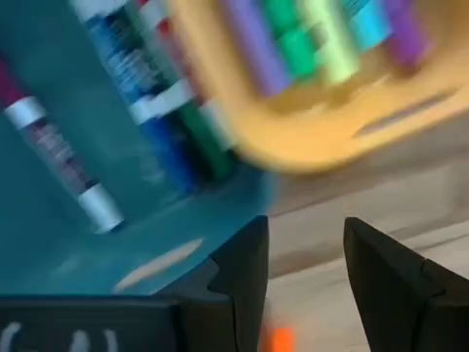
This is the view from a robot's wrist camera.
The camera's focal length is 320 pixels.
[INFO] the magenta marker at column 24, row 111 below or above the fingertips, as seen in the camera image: above
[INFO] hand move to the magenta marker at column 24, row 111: left 173mm, up 27mm, forward 102mm
